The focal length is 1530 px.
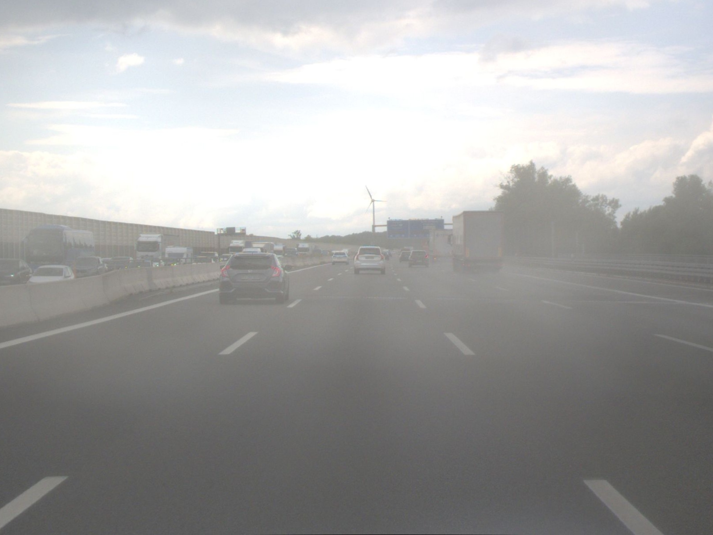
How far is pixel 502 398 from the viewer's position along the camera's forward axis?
15773mm

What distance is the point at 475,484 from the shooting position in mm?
10093

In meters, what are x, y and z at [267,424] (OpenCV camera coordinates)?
(-0.79, 1.38, 13.55)

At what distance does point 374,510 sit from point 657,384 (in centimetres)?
883

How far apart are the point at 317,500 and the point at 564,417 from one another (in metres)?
5.17

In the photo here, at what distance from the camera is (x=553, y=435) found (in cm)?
1269

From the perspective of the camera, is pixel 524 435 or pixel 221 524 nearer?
pixel 221 524

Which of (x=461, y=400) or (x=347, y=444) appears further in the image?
(x=461, y=400)

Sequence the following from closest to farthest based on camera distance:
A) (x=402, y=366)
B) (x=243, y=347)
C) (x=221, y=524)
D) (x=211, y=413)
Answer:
(x=221, y=524)
(x=211, y=413)
(x=402, y=366)
(x=243, y=347)

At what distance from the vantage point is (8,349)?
23.4 metres

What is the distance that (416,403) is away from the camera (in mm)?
15510

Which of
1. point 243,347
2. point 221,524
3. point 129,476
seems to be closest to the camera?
point 221,524

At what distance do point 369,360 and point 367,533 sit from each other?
12.7 m

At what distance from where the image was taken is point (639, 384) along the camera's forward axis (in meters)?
17.7

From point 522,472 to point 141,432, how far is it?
3.73 meters

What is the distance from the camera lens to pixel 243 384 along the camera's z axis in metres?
17.6

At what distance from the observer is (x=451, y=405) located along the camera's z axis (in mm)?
15254

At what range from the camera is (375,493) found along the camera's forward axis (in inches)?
384

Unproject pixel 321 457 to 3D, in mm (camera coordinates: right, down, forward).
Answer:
(-259, 1395, 11322)

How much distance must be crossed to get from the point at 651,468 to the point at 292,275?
29423mm

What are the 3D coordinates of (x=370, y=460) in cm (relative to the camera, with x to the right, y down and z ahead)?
(11, 144, 1146)

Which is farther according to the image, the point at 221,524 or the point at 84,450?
the point at 84,450

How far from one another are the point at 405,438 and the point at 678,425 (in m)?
2.55
